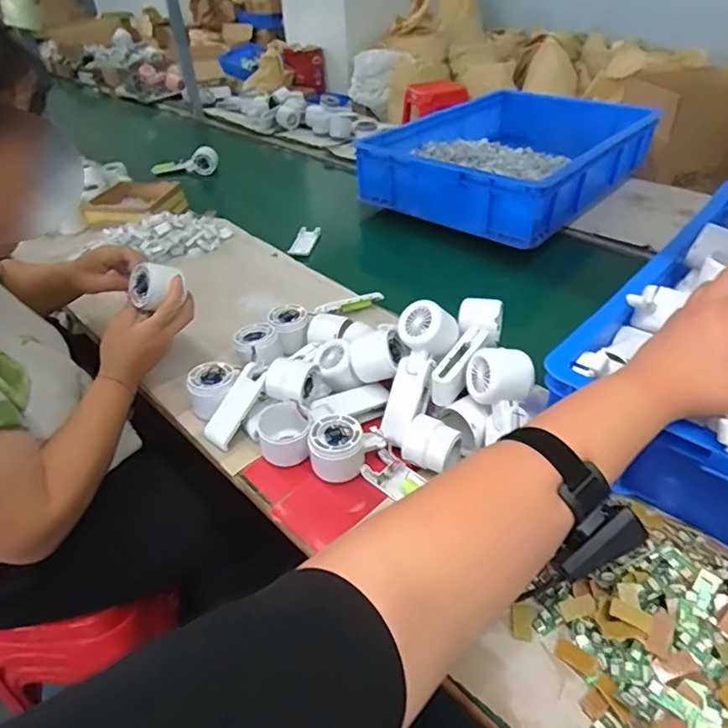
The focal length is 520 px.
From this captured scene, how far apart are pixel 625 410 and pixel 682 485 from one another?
156 mm

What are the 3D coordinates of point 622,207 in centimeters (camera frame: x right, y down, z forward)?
(50.6, -30.6, 101.9)

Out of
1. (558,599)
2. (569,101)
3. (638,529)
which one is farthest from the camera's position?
(569,101)

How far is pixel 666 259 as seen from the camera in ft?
2.102

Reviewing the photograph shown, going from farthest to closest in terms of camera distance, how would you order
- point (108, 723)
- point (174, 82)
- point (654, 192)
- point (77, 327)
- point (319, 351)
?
point (174, 82) → point (77, 327) → point (654, 192) → point (319, 351) → point (108, 723)

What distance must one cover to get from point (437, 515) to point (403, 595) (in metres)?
0.052

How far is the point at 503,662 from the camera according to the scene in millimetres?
412

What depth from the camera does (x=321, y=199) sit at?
73.16 inches

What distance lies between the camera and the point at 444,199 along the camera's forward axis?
961 mm

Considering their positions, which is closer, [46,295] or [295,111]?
[46,295]

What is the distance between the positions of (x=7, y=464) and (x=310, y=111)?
1.257 m

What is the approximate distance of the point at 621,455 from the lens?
389 mm

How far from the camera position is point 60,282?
72.2cm

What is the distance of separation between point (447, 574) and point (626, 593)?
20.3cm

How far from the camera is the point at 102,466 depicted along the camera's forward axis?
2.098 ft

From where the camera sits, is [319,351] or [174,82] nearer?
[319,351]

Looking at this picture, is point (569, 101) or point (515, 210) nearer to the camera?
point (515, 210)

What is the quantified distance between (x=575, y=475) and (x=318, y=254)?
1.741 m

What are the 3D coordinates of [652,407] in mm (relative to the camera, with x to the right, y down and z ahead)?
(219, 33, 396)

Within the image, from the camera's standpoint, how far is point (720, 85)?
86.58 inches

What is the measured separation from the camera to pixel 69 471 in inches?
23.84

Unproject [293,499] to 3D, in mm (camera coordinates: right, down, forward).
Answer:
(-75, 143, 551)

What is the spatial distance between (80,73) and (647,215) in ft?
6.839
